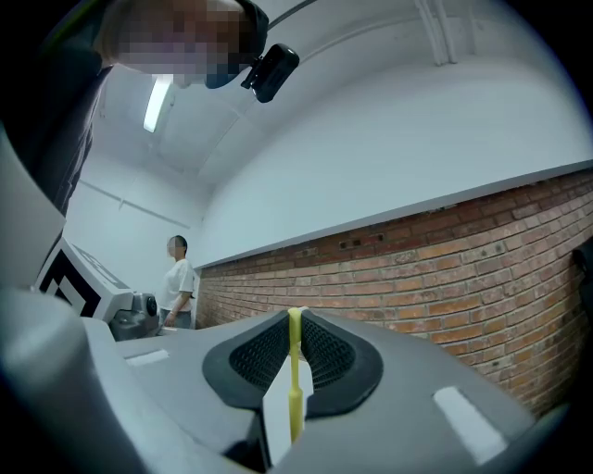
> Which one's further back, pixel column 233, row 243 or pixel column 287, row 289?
pixel column 233, row 243
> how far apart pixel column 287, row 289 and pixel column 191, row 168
~275.1 cm
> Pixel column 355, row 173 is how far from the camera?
~62.5 cm
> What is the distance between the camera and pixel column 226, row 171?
~217.5 cm
